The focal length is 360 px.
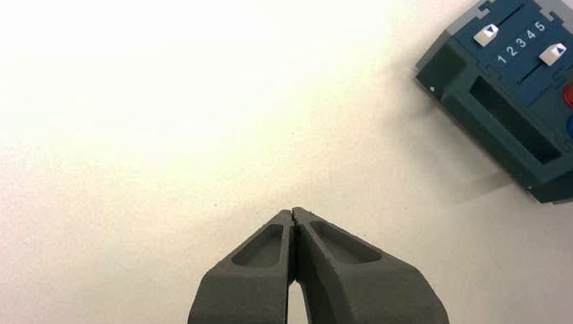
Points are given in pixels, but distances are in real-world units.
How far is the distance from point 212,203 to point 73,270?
0.16m

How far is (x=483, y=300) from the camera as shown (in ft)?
1.27

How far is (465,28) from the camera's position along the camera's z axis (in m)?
0.37

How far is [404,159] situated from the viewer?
41.8 centimetres

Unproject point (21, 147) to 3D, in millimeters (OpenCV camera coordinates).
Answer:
(-293, -16, 383)

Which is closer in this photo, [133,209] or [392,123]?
[133,209]

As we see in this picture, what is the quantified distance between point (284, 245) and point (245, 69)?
1.171 feet

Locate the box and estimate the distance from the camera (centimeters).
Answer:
(500, 117), 36.7 centimeters

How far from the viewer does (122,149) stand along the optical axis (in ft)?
1.29

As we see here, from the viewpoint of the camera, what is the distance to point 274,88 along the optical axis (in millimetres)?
426

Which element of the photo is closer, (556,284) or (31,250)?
(31,250)

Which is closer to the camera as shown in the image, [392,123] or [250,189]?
[250,189]

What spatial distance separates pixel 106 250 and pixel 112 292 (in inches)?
1.67

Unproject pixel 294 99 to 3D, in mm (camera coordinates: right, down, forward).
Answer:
(9, -73, 425)

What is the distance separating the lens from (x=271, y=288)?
78 millimetres

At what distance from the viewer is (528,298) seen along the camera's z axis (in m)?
0.39

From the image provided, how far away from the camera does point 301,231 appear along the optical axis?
0.12m

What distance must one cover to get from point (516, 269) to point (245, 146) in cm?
32.2
